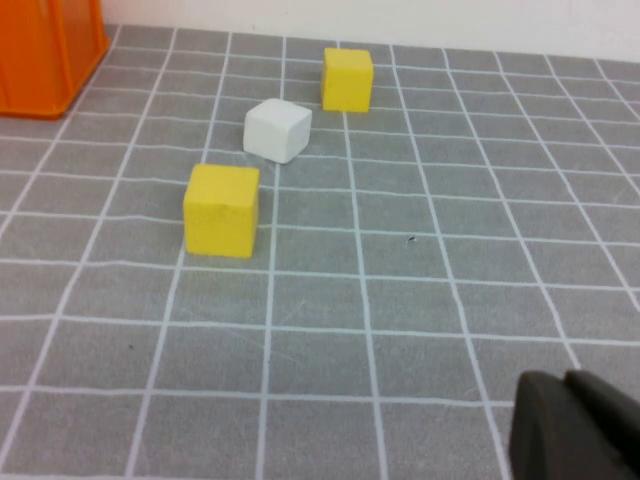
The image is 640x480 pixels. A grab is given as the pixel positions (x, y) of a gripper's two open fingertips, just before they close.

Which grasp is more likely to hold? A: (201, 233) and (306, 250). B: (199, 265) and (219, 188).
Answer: B

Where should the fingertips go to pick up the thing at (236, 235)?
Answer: [[171, 218], [276, 230]]

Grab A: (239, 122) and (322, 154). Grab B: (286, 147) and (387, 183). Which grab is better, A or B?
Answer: A

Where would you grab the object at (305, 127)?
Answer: [[232, 123], [324, 158]]

